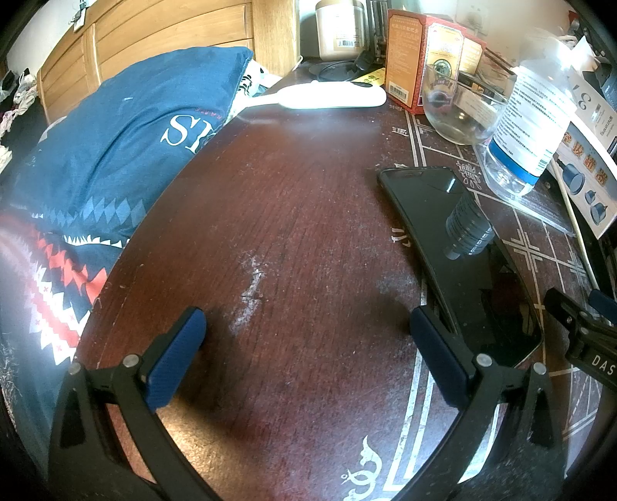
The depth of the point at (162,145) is 0.185 m.
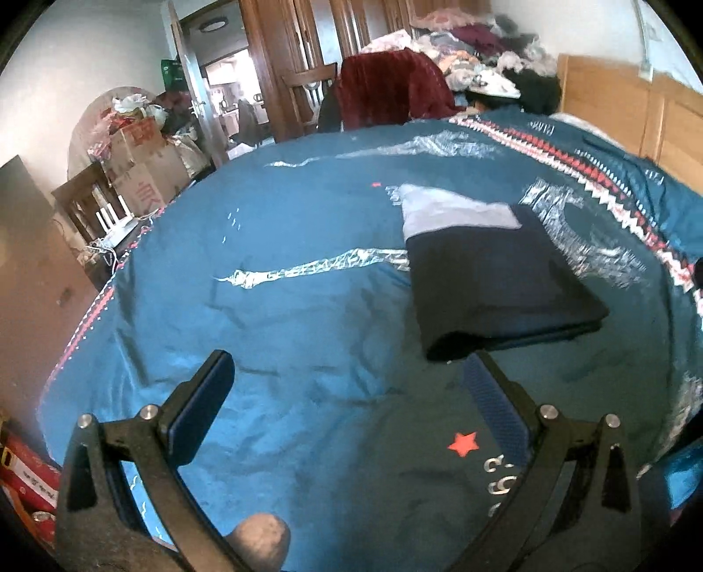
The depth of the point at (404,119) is 1.287 m.
